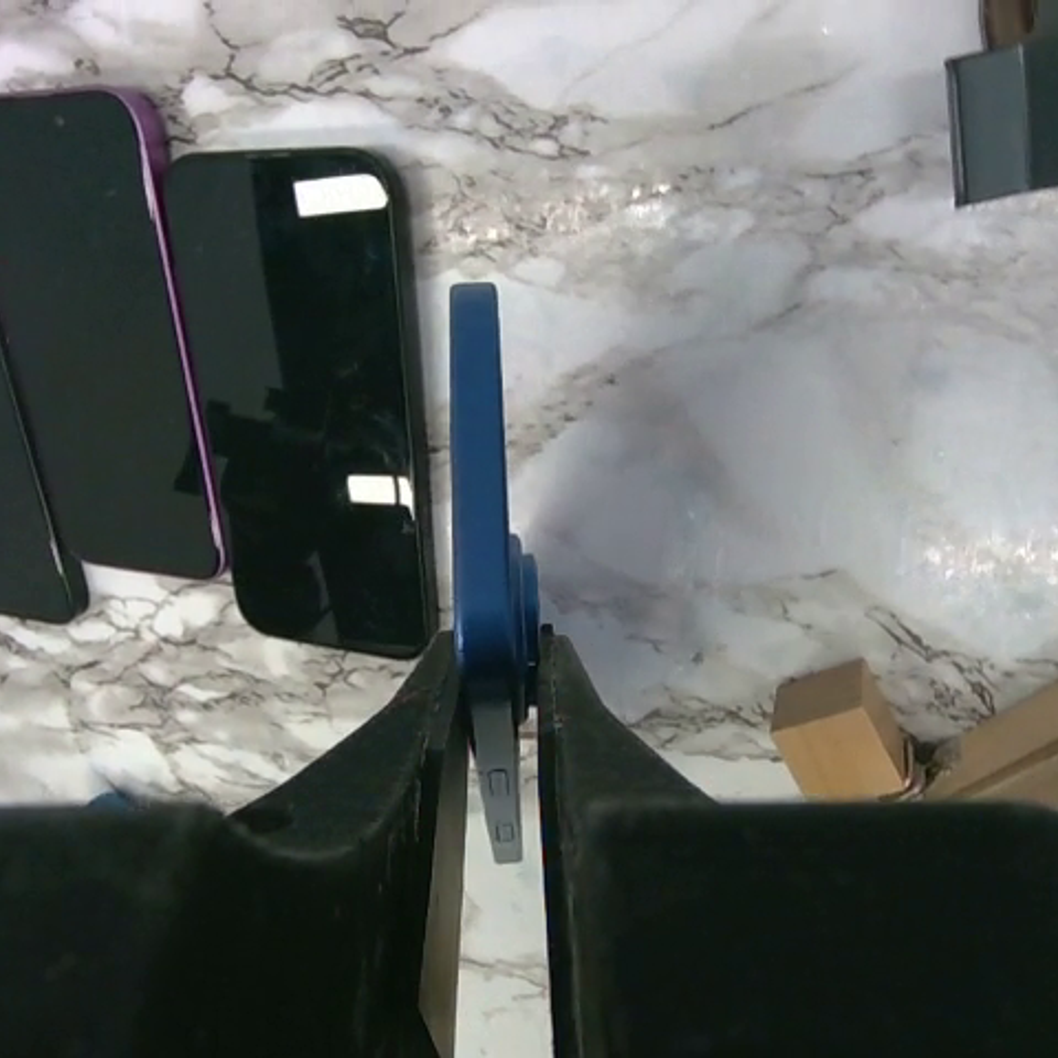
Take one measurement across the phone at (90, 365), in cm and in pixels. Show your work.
Physical span ≈ 14.4 cm
Edges: (52, 93), (119, 564)
Apparent span = √((119 − 52)² + (564 − 93)²) = 476 px
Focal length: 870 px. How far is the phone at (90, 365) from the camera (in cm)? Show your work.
Distance = focal length × physical span ÷ apparent span = 870 × 14.4 ÷ 476 = 26.3 cm
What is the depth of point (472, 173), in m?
0.214
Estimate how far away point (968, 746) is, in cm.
21.8
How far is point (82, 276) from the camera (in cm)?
25.2
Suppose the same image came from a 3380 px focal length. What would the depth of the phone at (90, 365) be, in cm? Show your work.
Distance = focal length × physical span ÷ apparent span = 3380 × 14.4 ÷ 476 = 102.3 cm
